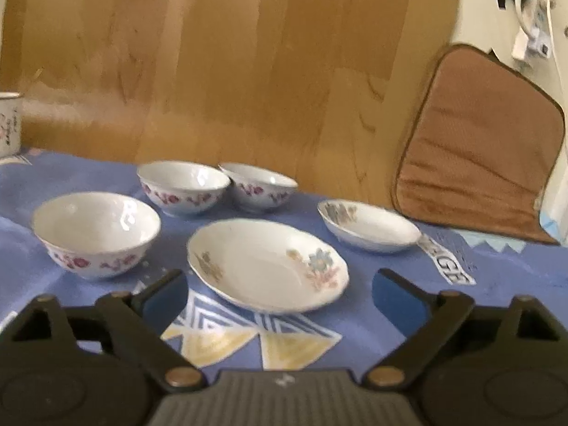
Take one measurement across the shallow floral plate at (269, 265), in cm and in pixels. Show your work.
Actual size ~ 11.5 cm
Opposite edges: (187, 245), (345, 288)
Apparent size = sqrt((345 - 187)**2 + (288 - 245)**2) = 164 px
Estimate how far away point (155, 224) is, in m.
0.227
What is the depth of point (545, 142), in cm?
54.3
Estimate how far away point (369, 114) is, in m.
0.523
